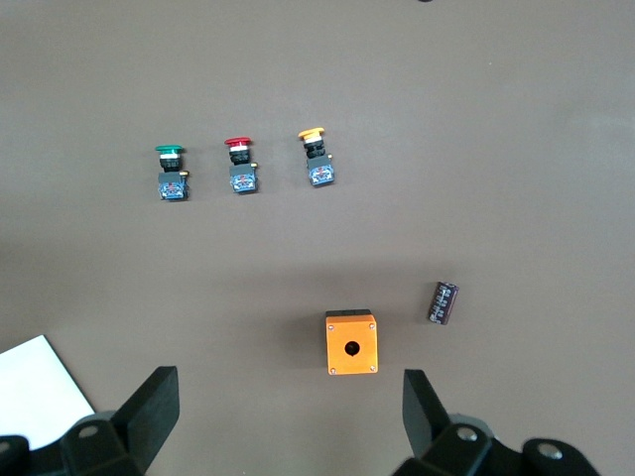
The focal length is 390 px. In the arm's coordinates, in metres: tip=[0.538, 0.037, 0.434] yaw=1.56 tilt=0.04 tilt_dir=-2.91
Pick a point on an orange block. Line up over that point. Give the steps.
Orange block: pixel (351, 329)
Where the gripper would land: (313, 255)
Error right in the image: about 0.055 m
Error up in the image: about -0.099 m
Image right, in the arm's axes = (cos(yaw), sin(yaw)) = (cos(1.56), sin(1.56)) = (0.011, 1.000)
Image up, in the arm's axes = (-sin(yaw), cos(yaw)) = (-1.000, 0.011)
Move = error right * image right + error up * image up = 0.055 * (0.011, 1.000) + (-0.099) * (-1.000, 0.011) = (0.100, 0.054) m
Goal = tip + move = (0.538, 0.037) + (0.100, 0.054) = (0.638, 0.091) m
Length of the move = sqrt(0.100^2 + 0.054^2) = 0.114 m
Lined up to begin with (within 0.02 m)? 0.114 >= 0.02, so no
